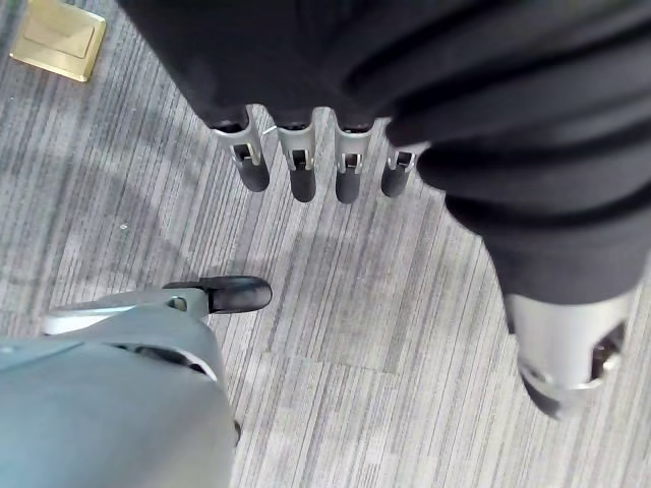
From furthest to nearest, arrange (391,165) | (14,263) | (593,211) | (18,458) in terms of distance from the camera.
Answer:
(14,263) > (391,165) > (18,458) > (593,211)

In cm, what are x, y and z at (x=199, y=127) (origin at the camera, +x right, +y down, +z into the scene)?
(-23.0, -23.7, 55.1)

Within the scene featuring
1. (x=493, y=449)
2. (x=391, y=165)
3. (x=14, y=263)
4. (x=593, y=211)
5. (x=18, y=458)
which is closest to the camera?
(x=593, y=211)

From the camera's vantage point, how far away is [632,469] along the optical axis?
2.962 feet

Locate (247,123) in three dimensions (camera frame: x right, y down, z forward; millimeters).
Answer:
(-33, -56, 126)

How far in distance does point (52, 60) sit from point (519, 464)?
48.40 inches

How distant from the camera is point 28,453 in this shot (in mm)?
99

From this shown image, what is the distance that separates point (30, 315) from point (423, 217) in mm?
730

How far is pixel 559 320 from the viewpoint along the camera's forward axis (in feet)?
0.241

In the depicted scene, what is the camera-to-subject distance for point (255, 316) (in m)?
0.590

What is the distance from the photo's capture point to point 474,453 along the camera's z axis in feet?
2.405

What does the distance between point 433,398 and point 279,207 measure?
0.521 meters

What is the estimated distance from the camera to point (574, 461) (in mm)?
822

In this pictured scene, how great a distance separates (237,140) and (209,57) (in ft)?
0.201

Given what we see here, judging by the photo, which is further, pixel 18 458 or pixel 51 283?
pixel 51 283

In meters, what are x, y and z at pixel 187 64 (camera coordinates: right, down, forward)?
(-0.036, -0.050, 0.079)

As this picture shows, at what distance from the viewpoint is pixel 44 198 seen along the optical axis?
51.5 cm

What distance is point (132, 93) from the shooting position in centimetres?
52.8

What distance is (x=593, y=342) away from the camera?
7.4 centimetres

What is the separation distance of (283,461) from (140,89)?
0.733 meters

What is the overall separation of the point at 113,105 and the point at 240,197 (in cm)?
25.0

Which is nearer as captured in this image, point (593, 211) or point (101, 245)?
point (593, 211)
